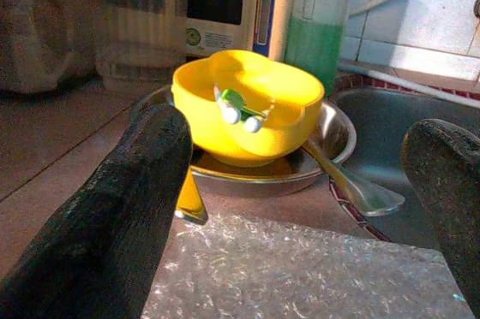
Question: I need the width of the yellow bowl. Reply in plain English.
Answer: Looks like 3.9 in.

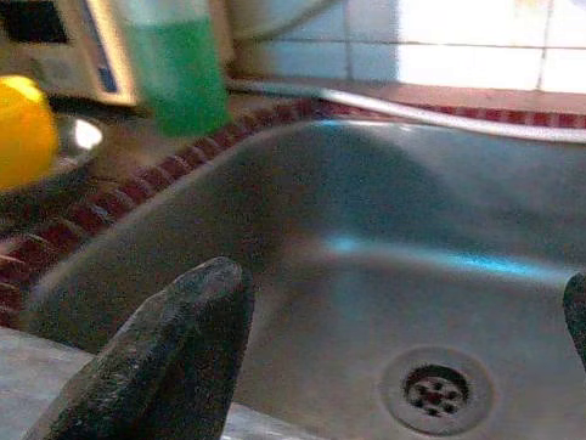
Question: I need the width of the sink drain at [435, 387]. Reply in plain English.
Answer: Looks like 3.2 in.

